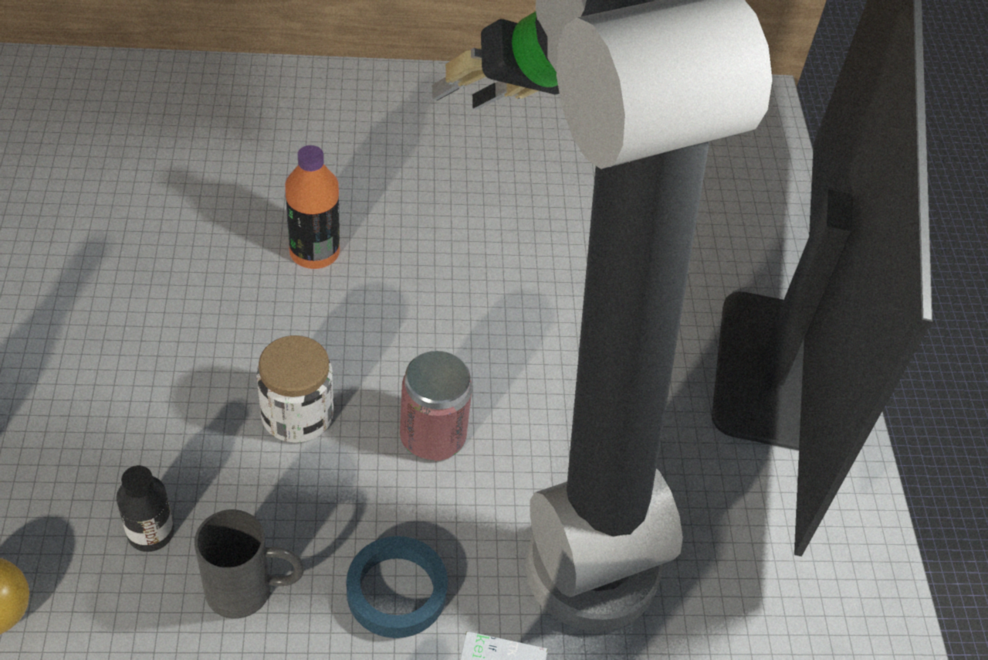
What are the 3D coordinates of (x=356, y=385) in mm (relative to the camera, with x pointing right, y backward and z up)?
(-160, -1492, -64)

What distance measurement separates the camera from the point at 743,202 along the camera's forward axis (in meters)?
1.729

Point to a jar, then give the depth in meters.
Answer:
(435, 406), 1.352 meters

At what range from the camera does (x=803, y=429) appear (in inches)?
53.86

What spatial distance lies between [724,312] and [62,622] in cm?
83.9

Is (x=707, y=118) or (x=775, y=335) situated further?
(x=775, y=335)

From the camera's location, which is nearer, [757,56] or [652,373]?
[757,56]

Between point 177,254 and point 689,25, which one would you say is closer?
point 689,25

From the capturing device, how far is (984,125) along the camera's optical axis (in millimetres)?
2917

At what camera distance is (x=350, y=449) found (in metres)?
1.437

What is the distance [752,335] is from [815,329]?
0.168 meters

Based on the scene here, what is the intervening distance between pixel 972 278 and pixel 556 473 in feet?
4.951

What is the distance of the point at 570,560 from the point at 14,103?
3.342ft

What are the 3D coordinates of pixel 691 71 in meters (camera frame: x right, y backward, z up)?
(0.135, -0.882, 0.177)

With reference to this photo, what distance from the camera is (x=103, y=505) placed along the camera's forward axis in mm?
1369

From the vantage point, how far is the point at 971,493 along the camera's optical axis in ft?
7.527

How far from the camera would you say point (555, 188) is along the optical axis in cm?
171.7

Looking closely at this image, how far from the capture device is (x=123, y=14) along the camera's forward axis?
1775 mm
